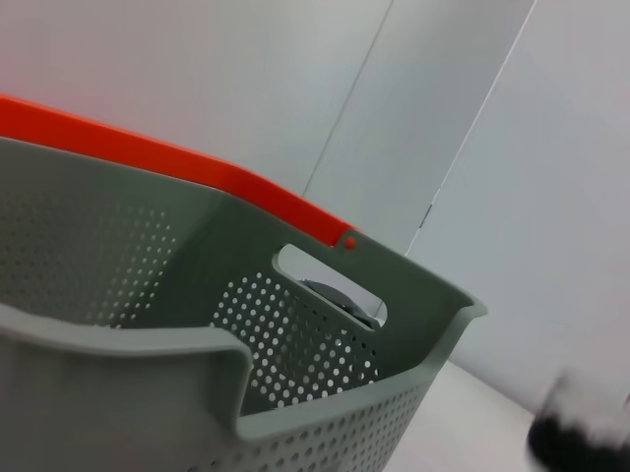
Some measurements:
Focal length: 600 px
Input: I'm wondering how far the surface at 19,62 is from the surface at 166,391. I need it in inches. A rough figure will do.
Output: approximately 12 inches
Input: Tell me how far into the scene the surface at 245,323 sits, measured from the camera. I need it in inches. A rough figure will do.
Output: approximately 20 inches
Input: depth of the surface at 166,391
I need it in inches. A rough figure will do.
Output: approximately 6 inches
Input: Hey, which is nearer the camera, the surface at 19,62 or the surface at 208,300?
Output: the surface at 19,62
